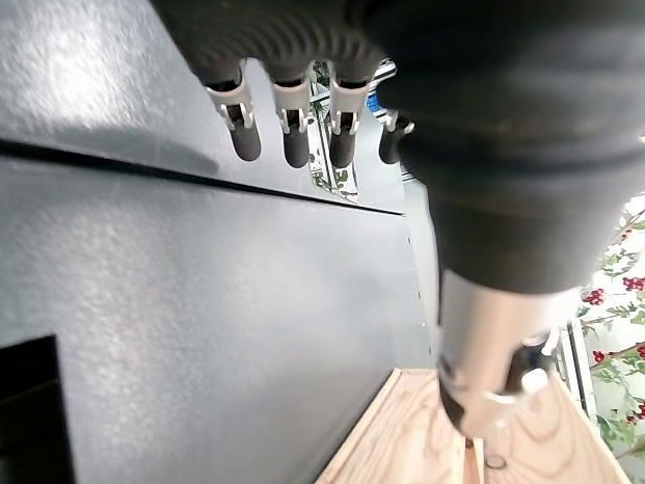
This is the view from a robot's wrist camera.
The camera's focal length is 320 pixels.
viewer distance to the spot at pixel (75, 284) - 107 millimetres
viewer distance to the spot at pixel (300, 124) - 157 millimetres
viewer distance to the spot at pixel (50, 145) - 106 millimetres
viewer distance to the spot at pixel (378, 318) - 374 millimetres
